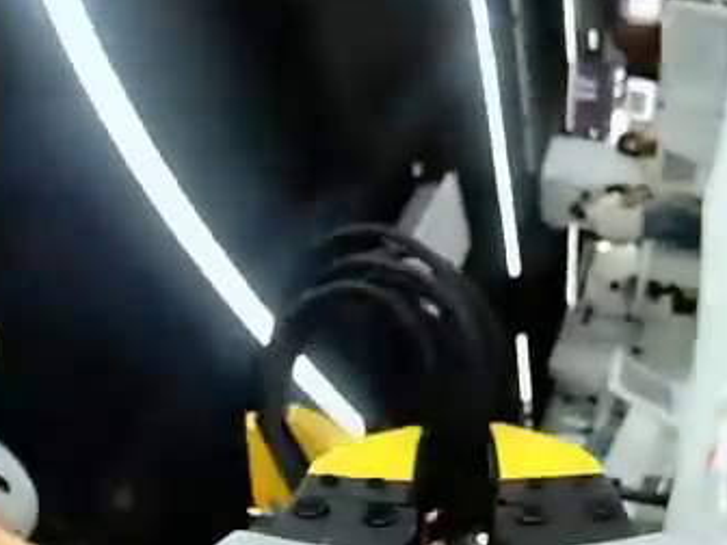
Estimate how far from the lens the point at x=347, y=135 is. I need it in m.
2.77 m
Which sits further from the lens, the point at x=550, y=22 or the point at x=241, y=83?
the point at x=550, y=22
How far is the point at x=552, y=78 from me, looking through this camera, in m?
4.18 m
